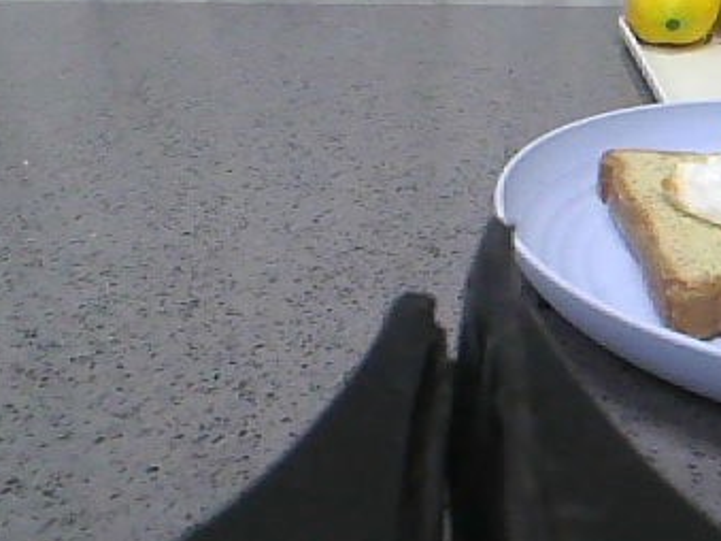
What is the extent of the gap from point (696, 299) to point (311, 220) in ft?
0.556

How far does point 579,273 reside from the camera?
1.158 feet

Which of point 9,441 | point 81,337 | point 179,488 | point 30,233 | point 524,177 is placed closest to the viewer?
point 179,488

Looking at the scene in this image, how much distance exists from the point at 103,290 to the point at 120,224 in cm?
5.6

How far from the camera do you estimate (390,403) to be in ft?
0.317

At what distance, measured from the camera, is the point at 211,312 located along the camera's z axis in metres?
0.356

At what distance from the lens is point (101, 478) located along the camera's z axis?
0.923 ft

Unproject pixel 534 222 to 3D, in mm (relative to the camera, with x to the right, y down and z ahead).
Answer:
(62, -17, 370)

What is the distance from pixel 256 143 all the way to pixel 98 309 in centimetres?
16.3

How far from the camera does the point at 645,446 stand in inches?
10.92

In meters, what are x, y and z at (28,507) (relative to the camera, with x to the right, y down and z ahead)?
(-0.079, 0.056, 0.273)

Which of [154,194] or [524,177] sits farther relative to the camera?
[154,194]

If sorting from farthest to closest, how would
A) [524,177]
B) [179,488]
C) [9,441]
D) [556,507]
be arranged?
1. [524,177]
2. [9,441]
3. [179,488]
4. [556,507]

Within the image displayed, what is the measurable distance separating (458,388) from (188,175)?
0.363m

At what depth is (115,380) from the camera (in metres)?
0.322

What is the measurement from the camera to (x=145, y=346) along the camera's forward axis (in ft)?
1.111

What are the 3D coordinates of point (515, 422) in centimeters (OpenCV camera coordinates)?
(1.4, 1.3, 9.2)

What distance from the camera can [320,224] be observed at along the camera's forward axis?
0.415 metres

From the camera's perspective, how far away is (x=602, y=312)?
27.6cm

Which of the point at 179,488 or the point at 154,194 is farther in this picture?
the point at 154,194

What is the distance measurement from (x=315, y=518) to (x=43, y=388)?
0.853 ft

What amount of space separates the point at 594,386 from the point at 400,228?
0.127m
